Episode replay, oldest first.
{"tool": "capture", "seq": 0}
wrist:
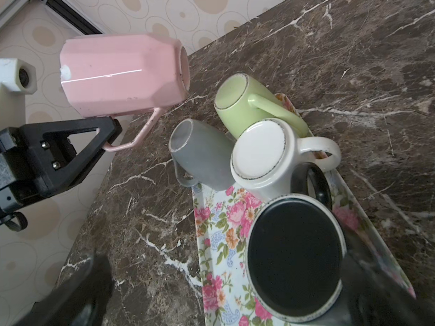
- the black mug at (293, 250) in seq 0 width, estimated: 75 mm
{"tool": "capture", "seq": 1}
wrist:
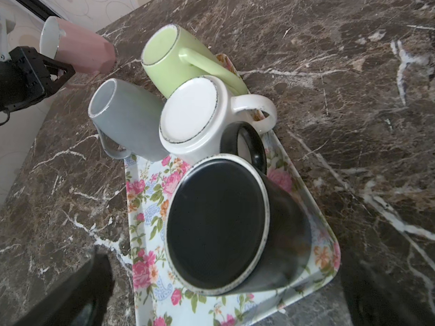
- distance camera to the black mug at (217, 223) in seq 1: 147 mm
